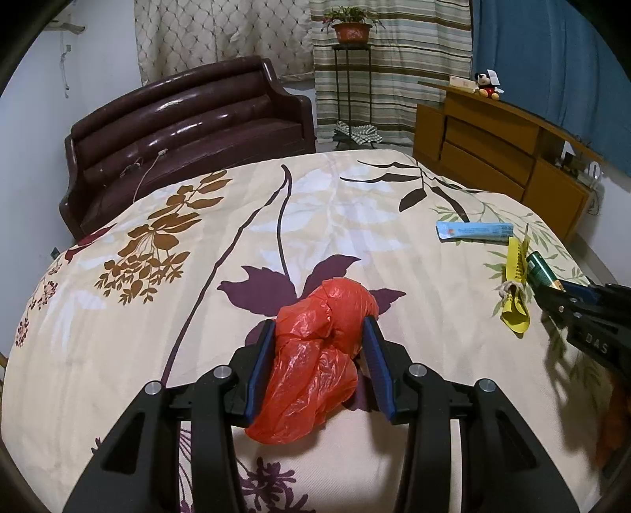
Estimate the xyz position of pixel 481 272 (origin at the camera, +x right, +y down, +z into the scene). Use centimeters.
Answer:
(13.8, 0.6, 17.2)

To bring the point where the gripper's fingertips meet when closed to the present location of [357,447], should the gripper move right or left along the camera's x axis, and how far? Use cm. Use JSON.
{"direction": "right", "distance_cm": 2.0}

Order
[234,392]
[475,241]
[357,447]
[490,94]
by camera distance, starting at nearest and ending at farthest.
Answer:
[234,392]
[357,447]
[475,241]
[490,94]

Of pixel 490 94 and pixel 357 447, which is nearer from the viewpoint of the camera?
pixel 357 447

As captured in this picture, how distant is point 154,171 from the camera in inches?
46.29

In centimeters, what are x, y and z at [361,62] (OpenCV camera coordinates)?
(33.8, -162.4, 140.6)

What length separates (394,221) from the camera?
222 mm

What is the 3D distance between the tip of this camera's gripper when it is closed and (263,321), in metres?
0.045

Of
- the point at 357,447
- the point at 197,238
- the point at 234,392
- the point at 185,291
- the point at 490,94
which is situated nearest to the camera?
the point at 234,392

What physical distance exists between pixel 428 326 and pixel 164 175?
1.519 m

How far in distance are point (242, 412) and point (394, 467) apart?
90 mm

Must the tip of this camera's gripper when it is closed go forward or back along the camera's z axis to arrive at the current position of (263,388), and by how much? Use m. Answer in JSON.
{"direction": "back", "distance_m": 0.049}

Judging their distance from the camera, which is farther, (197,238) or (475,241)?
(197,238)

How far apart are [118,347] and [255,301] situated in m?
0.128

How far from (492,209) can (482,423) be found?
276mm

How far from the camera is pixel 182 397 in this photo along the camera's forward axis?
0.064 meters

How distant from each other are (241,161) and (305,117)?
574mm

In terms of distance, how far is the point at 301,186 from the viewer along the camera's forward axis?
307 millimetres

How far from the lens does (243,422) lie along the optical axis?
0.061 m

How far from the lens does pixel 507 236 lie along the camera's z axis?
187 millimetres

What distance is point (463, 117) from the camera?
1.064 m

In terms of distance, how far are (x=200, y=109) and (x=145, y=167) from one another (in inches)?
26.60

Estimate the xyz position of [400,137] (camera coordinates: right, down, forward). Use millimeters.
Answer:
(749, -1178, 1921)

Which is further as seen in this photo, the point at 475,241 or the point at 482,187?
the point at 482,187

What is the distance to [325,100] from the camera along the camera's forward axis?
6.058ft

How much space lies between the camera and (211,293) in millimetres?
174

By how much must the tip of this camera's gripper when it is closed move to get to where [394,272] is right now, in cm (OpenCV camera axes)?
(5.8, -2.9, 4.7)
